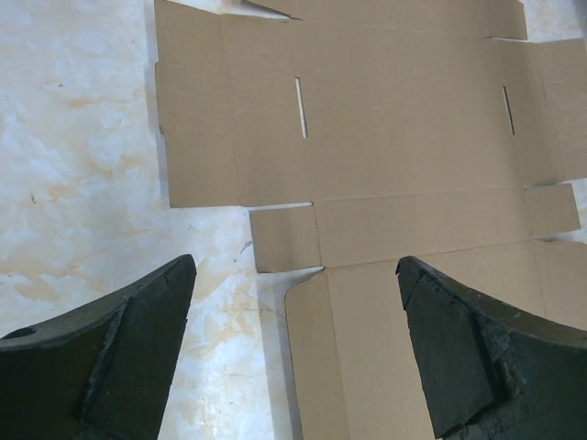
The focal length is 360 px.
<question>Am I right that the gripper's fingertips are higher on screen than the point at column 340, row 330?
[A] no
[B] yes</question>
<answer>[B] yes</answer>
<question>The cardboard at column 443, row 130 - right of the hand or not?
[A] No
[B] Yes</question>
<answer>[B] Yes</answer>
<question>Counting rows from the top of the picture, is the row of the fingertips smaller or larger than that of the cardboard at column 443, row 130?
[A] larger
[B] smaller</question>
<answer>[A] larger</answer>
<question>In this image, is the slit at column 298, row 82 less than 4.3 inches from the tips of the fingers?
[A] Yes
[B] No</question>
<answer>[B] No</answer>
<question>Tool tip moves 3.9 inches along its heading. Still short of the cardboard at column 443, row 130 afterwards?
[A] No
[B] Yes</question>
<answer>[B] Yes</answer>
